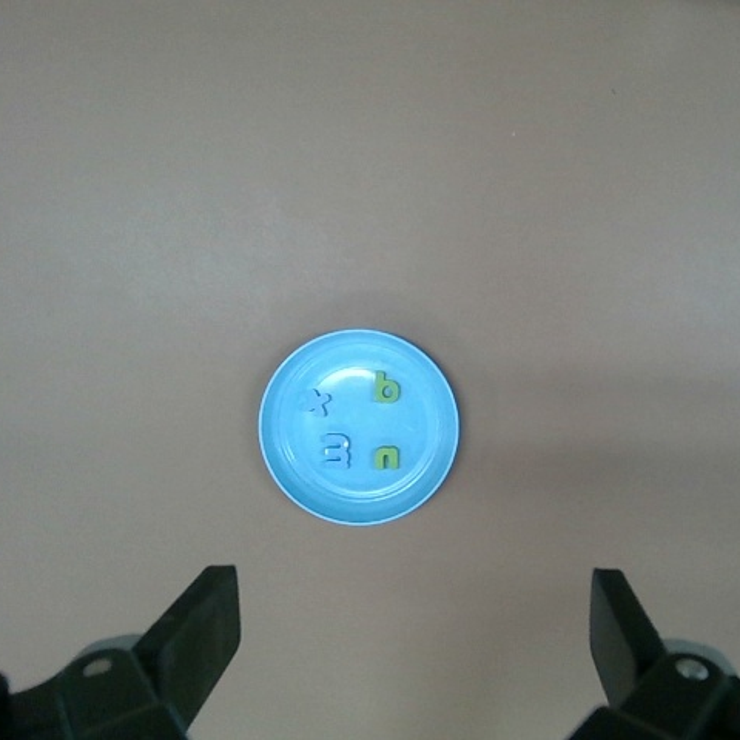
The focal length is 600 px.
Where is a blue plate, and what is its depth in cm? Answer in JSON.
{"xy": [359, 427], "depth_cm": 61.8}
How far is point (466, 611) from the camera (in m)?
0.65
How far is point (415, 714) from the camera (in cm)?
65.9
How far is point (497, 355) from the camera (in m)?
0.62
